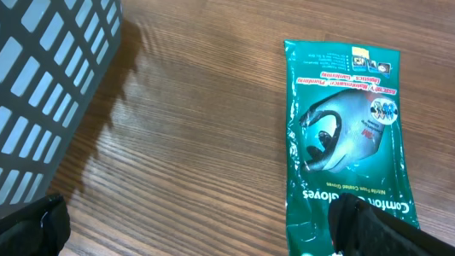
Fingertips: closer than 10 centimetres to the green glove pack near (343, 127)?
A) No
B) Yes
A) No
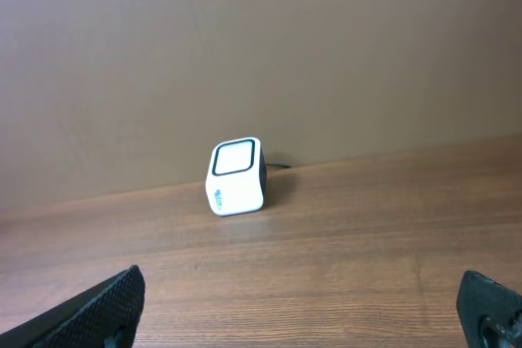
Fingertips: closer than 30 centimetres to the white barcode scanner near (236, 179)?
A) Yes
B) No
B) No
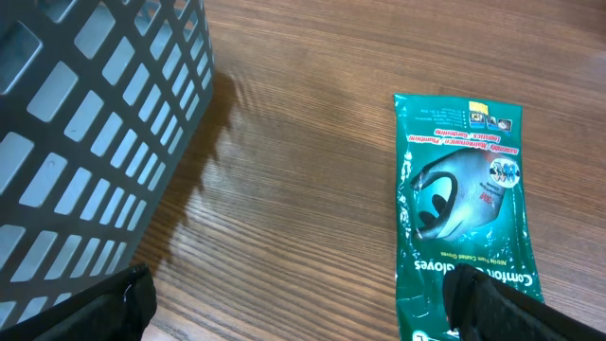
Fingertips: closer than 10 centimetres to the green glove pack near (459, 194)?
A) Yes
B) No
B) No
